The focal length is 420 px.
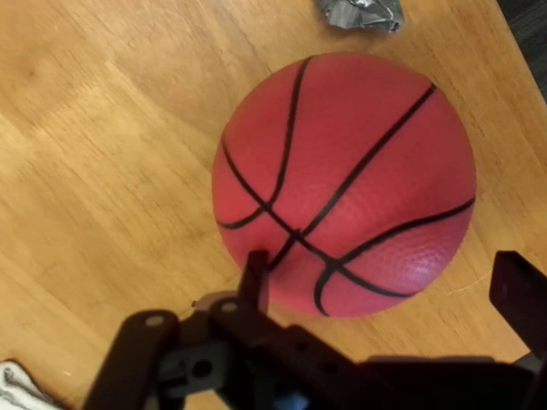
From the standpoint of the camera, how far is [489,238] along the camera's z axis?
1.053ft

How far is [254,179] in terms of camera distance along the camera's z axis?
6.21 inches

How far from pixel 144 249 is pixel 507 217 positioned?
0.279m

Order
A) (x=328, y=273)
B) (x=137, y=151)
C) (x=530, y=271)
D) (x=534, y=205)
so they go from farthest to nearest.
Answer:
(x=534, y=205), (x=137, y=151), (x=328, y=273), (x=530, y=271)

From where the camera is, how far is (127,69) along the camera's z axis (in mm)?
272

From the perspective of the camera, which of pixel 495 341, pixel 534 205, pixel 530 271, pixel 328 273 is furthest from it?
pixel 495 341

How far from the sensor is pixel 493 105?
0.934 feet

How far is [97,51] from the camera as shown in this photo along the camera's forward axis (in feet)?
0.878

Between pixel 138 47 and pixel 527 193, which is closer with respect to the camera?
pixel 138 47

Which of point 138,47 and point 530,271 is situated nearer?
point 530,271

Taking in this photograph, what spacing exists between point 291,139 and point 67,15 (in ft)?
0.626

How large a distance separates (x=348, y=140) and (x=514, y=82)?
0.668 feet

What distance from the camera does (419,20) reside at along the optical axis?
0.265 m

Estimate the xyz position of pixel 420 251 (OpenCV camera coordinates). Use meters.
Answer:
(0.055, 0.018, 0.153)

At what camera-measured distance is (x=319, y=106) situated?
0.153 m

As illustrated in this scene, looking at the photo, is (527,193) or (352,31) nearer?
(352,31)

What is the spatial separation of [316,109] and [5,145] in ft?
0.759

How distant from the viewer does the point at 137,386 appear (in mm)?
87

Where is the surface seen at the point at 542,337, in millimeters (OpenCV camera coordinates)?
(83, 41, 123)

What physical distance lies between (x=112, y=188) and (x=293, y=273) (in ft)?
0.610

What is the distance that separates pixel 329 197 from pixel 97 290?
244 mm

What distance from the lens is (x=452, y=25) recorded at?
0.873ft

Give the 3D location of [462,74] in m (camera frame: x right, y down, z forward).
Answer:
(0.129, -0.089, 0.277)
